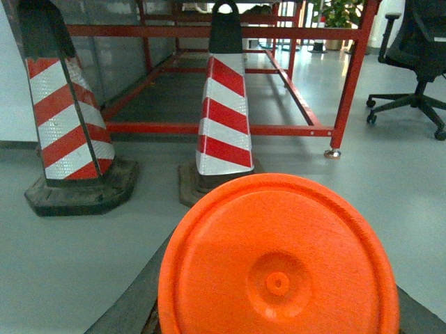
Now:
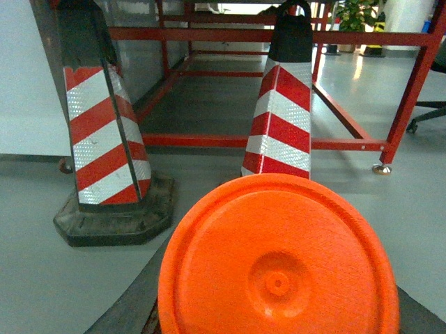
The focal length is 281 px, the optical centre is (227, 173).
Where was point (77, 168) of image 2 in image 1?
[43, 147]
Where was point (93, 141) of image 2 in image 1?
[54, 123]
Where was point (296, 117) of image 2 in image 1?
[232, 101]
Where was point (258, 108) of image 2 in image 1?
[203, 95]
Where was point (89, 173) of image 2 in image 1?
[53, 151]
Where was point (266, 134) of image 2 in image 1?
[207, 117]
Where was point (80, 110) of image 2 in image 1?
[42, 96]
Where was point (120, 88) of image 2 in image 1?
[78, 77]
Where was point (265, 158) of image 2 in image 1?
[208, 138]
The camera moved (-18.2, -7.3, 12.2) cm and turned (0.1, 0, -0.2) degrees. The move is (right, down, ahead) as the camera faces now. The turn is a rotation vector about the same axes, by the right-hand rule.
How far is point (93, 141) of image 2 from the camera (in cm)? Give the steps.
Match in image 1: (54, 123)
Lens distortion: small
With the camera's turn undone = (54, 123) rotated by (-0.1, 0, 0.2) degrees = (54, 123)
Disparity in x = 54 − 93 = -39 px
Pixels from centre = 54 − 227 = -173 px
Depth = (focal length × move right − pixels from centre × move ahead) ÷ disparity = (281 × (-18.2) − (-173) × 12.2) ÷ (-39) = (-5114.2 − (-2110.6)) ÷ (-39) = -3003.6 ÷ (-39) = 77.0 cm
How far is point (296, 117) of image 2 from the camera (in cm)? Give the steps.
Match in image 1: (232, 101)
Lens distortion: small
With the camera's turn undone = (232, 101) rotated by (-0.1, 0, 0.2) degrees = (232, 102)
Disparity in x = 232 − 296 = -64 px
Pixels from centre = 232 − 227 = 5 px
Depth = (focal length × move right − pixels from centre × move ahead) ÷ disparity = (281 × (-18.2) − 5 × 12.2) ÷ (-64) = (-5114.2 − 61) ÷ (-64) = -5175.2 ÷ (-64) = 80.9 cm
